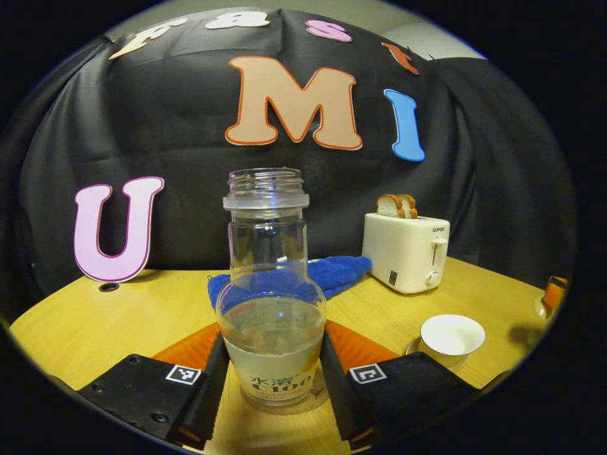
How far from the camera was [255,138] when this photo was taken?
41.5 cm

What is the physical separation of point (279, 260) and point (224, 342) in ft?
0.233

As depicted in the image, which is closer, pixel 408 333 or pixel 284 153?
pixel 408 333

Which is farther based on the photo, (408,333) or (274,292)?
(408,333)

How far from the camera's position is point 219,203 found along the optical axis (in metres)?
0.432

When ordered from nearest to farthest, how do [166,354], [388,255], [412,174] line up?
1. [166,354]
2. [388,255]
3. [412,174]

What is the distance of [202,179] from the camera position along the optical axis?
406 mm

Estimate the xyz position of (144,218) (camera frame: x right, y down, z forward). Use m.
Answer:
(-0.359, -0.027, 0.357)

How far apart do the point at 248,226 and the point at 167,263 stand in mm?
482

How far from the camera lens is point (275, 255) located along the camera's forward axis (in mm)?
85

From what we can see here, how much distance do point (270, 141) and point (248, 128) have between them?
0.210ft

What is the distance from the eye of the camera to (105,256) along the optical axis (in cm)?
30.0

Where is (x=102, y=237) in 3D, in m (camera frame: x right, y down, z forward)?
(-0.508, 0.025, 0.325)

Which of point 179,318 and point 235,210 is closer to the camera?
point 235,210

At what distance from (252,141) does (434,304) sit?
53.7 centimetres

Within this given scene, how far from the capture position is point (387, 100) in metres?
0.504

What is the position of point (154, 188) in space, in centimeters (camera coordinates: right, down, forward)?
(-34.2, -10.9, 37.0)

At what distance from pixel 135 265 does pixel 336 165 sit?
0.557 meters

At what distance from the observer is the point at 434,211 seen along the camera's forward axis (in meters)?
0.622

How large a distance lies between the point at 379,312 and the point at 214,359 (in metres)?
0.288

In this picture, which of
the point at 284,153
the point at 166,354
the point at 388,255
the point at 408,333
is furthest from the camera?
the point at 284,153

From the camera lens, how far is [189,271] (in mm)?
436

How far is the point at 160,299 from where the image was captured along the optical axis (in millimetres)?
287
